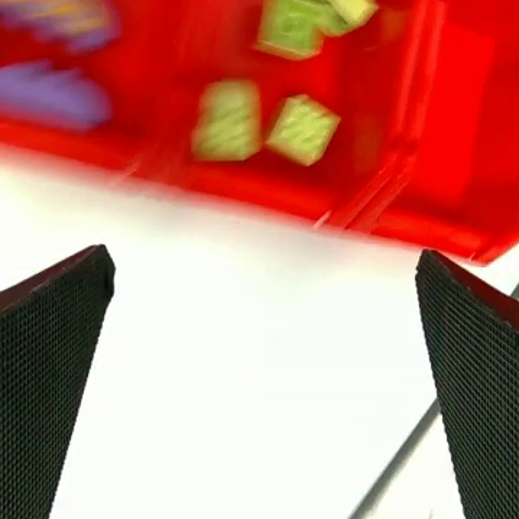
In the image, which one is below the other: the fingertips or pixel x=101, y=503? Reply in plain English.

In the image, pixel x=101, y=503 is below the fingertips.

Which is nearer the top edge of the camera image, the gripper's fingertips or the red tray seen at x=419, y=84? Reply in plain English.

The red tray seen at x=419, y=84 is nearer the top of the camera image than the gripper's fingertips.

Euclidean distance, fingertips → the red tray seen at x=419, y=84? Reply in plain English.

19.6 cm.

